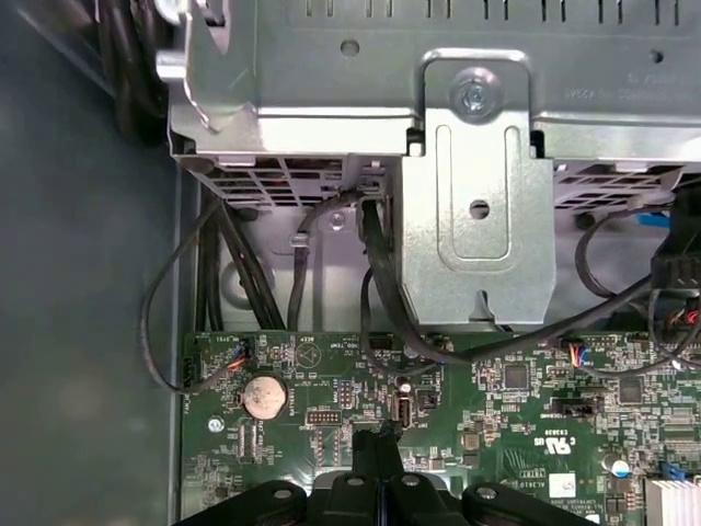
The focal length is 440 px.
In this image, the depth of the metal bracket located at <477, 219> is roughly 136 mm.
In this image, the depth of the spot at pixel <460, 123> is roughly 138 mm.
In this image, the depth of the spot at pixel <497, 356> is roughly 214 mm.
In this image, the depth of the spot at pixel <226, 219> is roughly 219 mm.
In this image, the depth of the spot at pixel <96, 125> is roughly 141 mm.
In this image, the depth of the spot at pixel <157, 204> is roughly 187 mm.
